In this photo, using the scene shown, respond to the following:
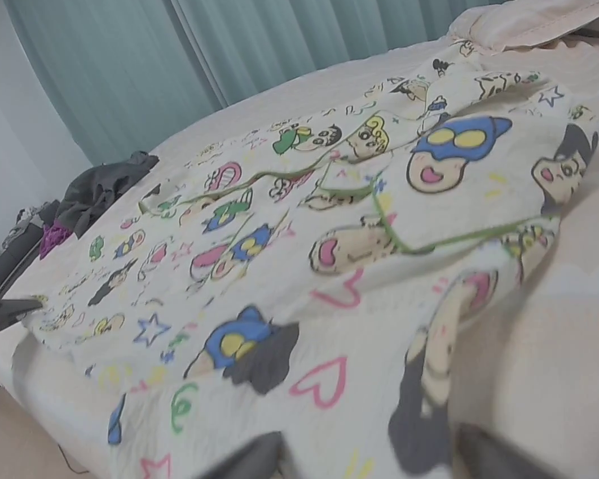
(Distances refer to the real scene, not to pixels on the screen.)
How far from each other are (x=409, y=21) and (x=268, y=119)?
1192mm

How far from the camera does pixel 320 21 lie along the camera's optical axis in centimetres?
136.3

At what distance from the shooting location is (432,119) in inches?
9.14

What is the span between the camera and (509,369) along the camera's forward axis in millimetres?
73

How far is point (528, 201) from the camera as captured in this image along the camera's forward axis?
107 millimetres

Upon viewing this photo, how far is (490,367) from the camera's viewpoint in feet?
0.254

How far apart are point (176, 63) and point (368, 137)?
1950mm

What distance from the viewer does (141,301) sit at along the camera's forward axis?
20.7cm

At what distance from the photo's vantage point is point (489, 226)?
0.360 feet

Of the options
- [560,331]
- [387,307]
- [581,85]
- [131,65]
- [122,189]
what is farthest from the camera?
[131,65]

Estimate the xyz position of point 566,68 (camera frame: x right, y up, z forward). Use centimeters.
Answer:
(35.9, 26.8, 28.2)

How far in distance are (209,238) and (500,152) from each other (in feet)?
0.689

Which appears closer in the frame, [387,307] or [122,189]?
[387,307]

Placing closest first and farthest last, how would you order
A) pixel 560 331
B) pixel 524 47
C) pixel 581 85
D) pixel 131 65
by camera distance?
pixel 560 331
pixel 581 85
pixel 524 47
pixel 131 65

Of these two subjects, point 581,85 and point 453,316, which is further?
point 581,85

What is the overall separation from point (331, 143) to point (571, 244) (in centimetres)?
23.4

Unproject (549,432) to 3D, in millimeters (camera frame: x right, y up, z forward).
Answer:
(70, -54, 52)

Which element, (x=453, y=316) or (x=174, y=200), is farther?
(x=174, y=200)

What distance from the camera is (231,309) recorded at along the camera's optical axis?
146 millimetres

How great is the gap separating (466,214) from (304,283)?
0.080 meters

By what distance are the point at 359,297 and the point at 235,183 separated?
25.1cm

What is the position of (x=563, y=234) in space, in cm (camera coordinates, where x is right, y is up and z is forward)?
(11.6, 0.7, 9.8)

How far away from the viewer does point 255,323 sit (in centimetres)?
13.0
